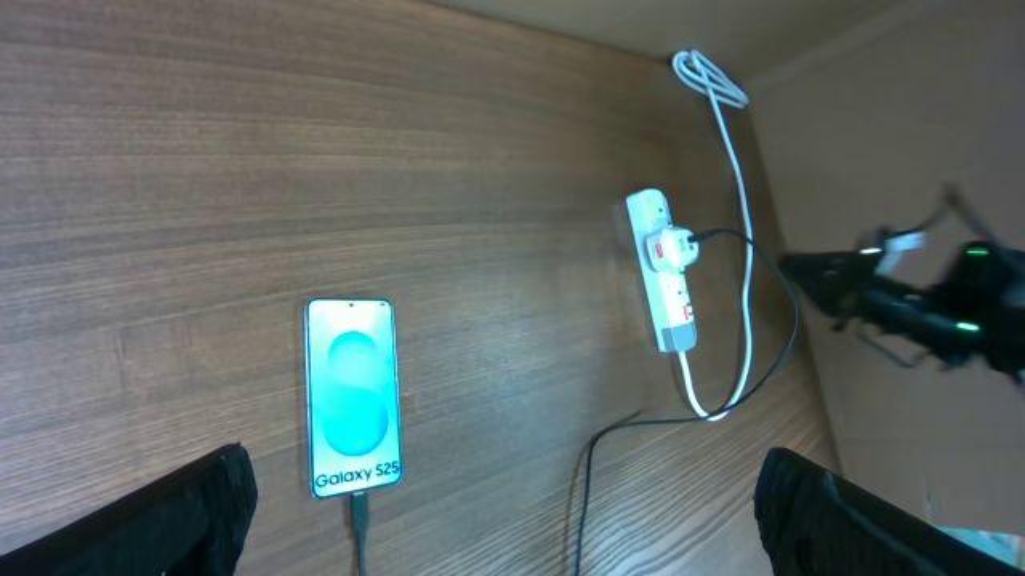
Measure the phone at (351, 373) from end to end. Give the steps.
Physical size ≈ 14.4 cm
Edge pixels: (349, 298), (356, 490)
Size in pixels = √((356 - 349)² + (490 - 298)²) = 192 px
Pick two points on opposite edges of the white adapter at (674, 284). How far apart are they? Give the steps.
Physical size ≈ 20.2 cm
Edge pixels: (652, 189), (689, 348)
Size in pixels = √((689 - 652)² + (348 - 189)²) = 163 px
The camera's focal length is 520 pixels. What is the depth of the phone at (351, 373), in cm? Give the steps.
Depth = focal length × physical size / size in pixels = 520 × 14.4 / 192 = 39.0 cm
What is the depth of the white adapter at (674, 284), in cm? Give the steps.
Depth = focal length × physical size / size in pixels = 520 × 20.2 / 163 = 64.4 cm
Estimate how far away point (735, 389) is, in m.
0.724
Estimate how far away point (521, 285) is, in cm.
52.4
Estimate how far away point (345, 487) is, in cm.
37.7
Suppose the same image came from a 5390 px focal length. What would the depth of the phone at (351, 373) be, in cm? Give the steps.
Depth = focal length × physical size / size in pixels = 5390 × 14.4 / 192 = 404.2 cm
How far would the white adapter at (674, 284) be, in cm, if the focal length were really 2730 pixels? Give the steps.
Depth = focal length × physical size / size in pixels = 2730 × 20.2 / 163 = 338.3 cm
